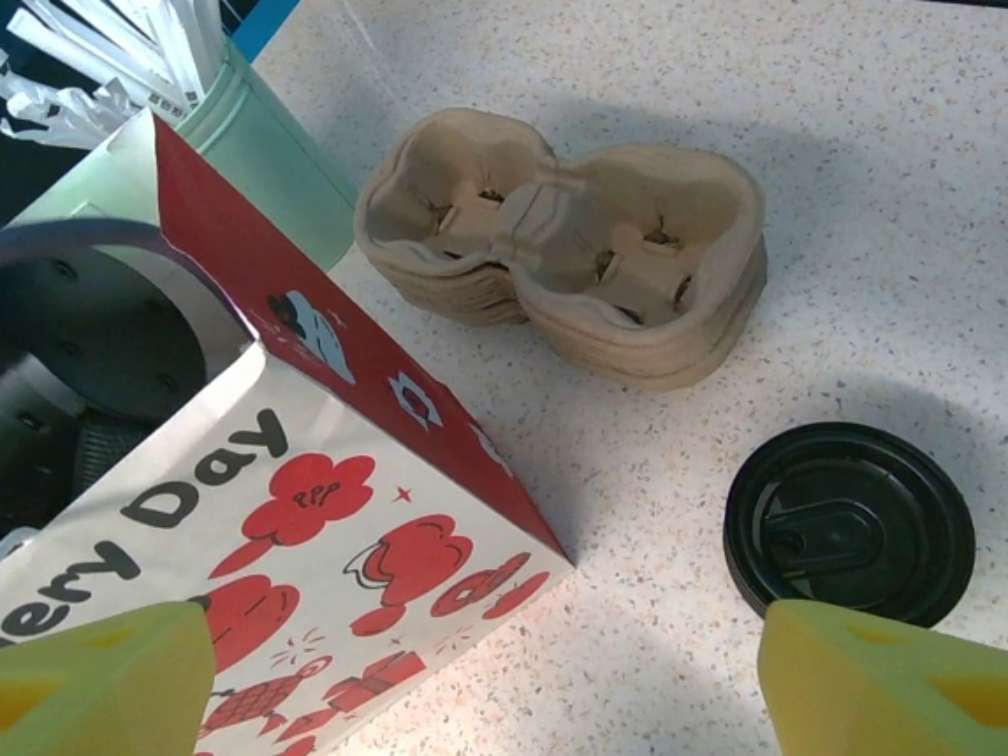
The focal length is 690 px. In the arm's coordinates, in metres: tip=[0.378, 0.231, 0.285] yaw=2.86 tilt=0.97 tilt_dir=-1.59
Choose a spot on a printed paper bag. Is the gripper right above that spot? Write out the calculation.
Printed paper bag: at (324, 500)
Where the gripper would land: (690, 697)
Error right in the picture ≈ -0.072 m
Error up in the picture ≈ 0.046 m
Picture right, in the arm's axes = (cos(yaw), sin(yaw)) = (cos(2.86), sin(2.86)) = (-0.961, 0.278)
Picture up, in the arm's axes = (-sin(yaw), cos(yaw)) = (-0.278, -0.961)
Move = error right × picture right + error up × picture up = -0.072 × (-0.961, 0.278) + 0.046 × (-0.278, -0.961) = (0.056, -0.064) m
Target = tip + move = (0.378, 0.231) + (0.056, -0.064) = (0.434, 0.167) m
Length of the move = √(0.056² + (-0.064)²) = 0.085 m
Lined up (within 0.02 m)? 0.085 ≥ 0.02, so no
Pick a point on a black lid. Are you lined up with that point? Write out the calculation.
Black lid: at (845, 517)
Where the gripper would land: (690, 697)
Error right in the picture ≈ 0.077 m
Error up in the picture ≈ 0.067 m
Picture right, in the arm's axes = (cos(yaw), sin(yaw)) = (cos(2.86), sin(2.86)) = (-0.961, 0.278)
Picture up, in the arm's axes = (-sin(yaw), cos(yaw)) = (-0.278, -0.961)
Move = error right × picture right + error up × picture up = 0.077 × (-0.961, 0.278) + 0.067 × (-0.278, -0.961) = (-0.093, -0.043) m
Target = tip + move = (0.378, 0.231) + (-0.093, -0.043) = (0.285, 0.188) m
Length of the move = √((-0.093)² + (-0.043)²) = 0.102 m
Lined up (within 0.02 m)? 0.102 ≥ 0.02, so no
